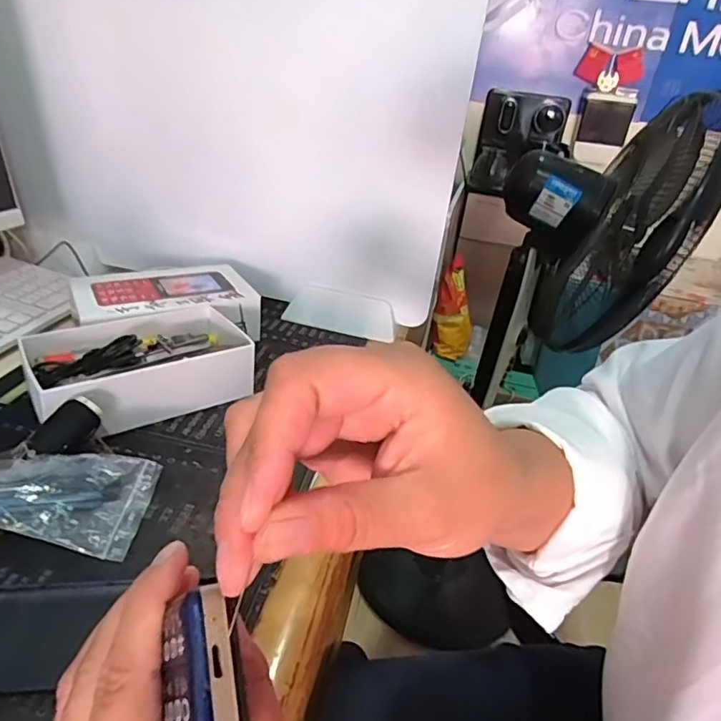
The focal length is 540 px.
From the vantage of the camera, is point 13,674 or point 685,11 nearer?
point 13,674

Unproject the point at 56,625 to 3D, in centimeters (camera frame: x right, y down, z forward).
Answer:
(-15.7, 13.7, 28.4)

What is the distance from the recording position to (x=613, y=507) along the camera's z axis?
0.293 meters

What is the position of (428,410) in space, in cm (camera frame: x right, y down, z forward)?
(2.2, 1.6, 17.9)

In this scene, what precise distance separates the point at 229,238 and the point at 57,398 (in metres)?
0.323

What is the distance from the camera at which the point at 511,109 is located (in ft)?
5.788

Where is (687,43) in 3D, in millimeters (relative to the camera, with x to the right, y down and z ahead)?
(1057, -1027, 1725)

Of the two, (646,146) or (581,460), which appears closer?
(581,460)

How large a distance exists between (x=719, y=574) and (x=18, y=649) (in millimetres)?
320

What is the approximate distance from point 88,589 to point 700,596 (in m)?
0.298

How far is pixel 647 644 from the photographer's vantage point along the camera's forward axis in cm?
25.4

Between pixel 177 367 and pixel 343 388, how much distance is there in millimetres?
304

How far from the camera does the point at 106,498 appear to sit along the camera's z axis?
0.346m

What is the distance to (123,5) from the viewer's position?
58.0 cm

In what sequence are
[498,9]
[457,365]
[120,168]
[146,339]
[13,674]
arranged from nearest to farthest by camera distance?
[13,674]
[146,339]
[120,168]
[457,365]
[498,9]

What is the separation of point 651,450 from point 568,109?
1.912 m

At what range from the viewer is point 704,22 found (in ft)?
5.569

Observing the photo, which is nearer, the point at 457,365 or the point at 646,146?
the point at 646,146

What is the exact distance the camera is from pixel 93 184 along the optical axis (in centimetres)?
66.7

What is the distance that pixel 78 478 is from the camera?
34.7 centimetres

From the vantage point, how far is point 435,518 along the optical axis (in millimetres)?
182

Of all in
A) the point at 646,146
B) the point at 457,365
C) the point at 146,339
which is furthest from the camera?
the point at 457,365

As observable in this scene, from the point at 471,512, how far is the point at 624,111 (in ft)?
6.830
